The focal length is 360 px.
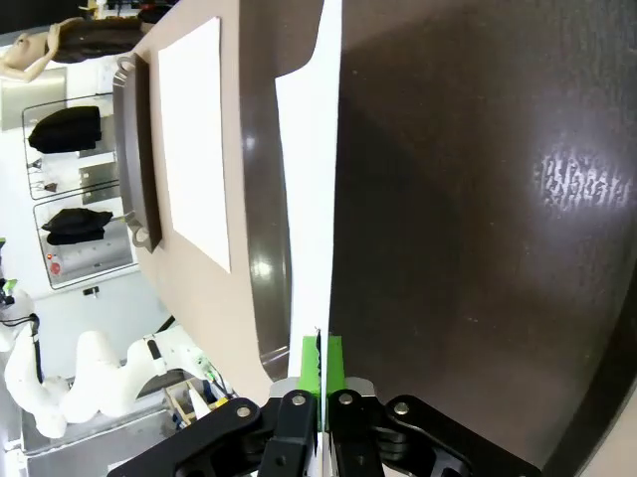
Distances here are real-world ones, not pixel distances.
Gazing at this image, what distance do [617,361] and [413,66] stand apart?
17.2cm

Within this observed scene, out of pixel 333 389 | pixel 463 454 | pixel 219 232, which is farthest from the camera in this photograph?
pixel 219 232

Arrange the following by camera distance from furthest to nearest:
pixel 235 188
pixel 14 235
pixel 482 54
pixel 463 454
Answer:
pixel 14 235 → pixel 235 188 → pixel 482 54 → pixel 463 454

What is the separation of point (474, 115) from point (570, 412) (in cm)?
15.3

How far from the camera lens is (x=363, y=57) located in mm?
184

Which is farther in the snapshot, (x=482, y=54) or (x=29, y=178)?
(x=29, y=178)

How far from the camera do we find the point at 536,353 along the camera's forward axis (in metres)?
0.147

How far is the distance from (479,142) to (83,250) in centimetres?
480.8

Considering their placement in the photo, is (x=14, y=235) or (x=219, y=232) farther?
(x=14, y=235)

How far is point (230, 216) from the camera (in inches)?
15.08

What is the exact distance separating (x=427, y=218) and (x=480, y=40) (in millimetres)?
95

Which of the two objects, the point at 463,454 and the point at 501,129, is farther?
the point at 501,129

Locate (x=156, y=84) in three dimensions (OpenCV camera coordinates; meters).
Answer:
(-0.270, -0.272, 0.504)

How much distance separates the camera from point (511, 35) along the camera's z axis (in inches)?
4.66

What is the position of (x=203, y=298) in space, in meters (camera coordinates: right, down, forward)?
(-0.184, 0.076, 0.540)

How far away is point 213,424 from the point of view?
0.302ft

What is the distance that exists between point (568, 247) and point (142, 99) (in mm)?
645

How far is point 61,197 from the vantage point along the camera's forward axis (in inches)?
134.79

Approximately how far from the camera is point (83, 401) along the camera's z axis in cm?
81.3

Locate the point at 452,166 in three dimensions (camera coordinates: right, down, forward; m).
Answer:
(0.064, -0.041, 0.163)

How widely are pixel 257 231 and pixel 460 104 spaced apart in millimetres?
195

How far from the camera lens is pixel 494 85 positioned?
134mm

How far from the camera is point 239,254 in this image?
1.284 feet
